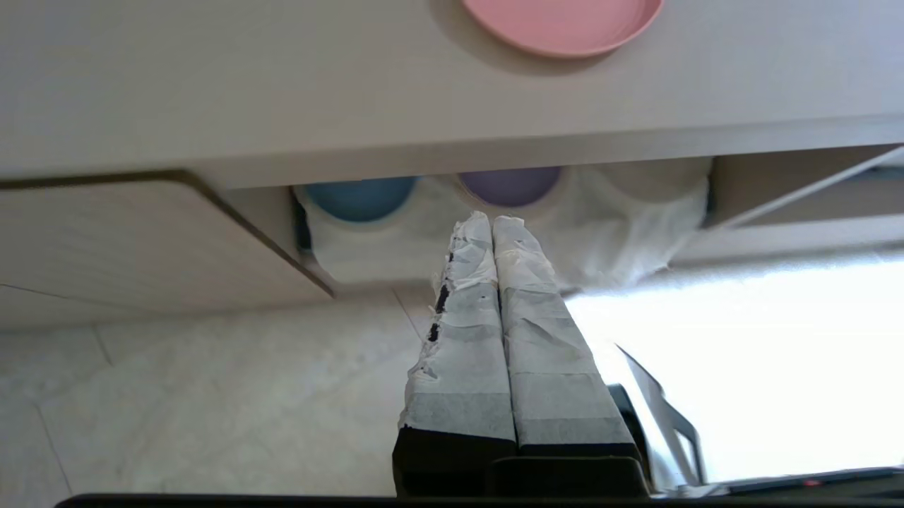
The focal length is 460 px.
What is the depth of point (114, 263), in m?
0.622
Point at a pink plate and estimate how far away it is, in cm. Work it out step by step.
Pixel: (563, 29)
Edge pixels: (486, 29), (645, 29)
Span in pixels = 645 - 486 = 159 px
Actual span ≈ 13.6 cm
Depth = focal length · actual span / span in pixels = 460 · 13.6 / 159 = 39.3 cm
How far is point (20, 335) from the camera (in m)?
1.183
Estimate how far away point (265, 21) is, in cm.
38.4
